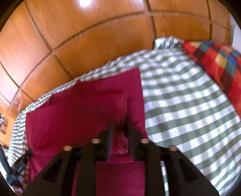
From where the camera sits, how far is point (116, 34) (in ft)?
0.836

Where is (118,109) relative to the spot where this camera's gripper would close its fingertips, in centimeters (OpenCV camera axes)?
(-0.4, -2.6, 0.7)

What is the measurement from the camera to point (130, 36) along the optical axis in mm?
264

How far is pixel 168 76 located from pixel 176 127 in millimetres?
120

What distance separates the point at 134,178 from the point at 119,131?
7.4 centimetres

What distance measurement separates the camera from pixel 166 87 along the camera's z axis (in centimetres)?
17.2

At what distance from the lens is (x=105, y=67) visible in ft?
0.880

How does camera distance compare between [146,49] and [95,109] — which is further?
[146,49]

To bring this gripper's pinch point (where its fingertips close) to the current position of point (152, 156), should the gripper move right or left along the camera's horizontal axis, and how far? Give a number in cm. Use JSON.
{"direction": "right", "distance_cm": 2.3}

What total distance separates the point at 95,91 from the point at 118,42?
0.202m

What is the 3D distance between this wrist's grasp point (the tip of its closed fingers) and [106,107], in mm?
38

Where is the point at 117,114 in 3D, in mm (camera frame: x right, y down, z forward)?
(-4, 19, 130)

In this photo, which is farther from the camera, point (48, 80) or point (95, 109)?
point (48, 80)

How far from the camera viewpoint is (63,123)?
14.4cm

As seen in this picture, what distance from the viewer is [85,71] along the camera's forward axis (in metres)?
0.346

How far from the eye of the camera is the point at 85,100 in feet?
0.515

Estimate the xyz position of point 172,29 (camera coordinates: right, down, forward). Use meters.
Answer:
(0.201, -0.278, 0.239)

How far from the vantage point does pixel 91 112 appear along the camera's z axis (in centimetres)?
14.1

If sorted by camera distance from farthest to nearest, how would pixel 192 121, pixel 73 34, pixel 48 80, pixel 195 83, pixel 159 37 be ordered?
pixel 48 80, pixel 159 37, pixel 73 34, pixel 195 83, pixel 192 121

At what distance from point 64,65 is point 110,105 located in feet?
1.013

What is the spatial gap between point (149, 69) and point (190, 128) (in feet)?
0.527

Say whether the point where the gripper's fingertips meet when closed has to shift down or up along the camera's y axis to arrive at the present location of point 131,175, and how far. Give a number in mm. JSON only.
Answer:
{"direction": "down", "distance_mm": 68}

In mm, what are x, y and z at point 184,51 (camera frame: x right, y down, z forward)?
(206, -162, 215)

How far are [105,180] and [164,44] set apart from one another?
419 millimetres

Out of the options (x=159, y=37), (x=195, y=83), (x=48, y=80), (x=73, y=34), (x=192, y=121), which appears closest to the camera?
(x=192, y=121)

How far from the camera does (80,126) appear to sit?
131 millimetres
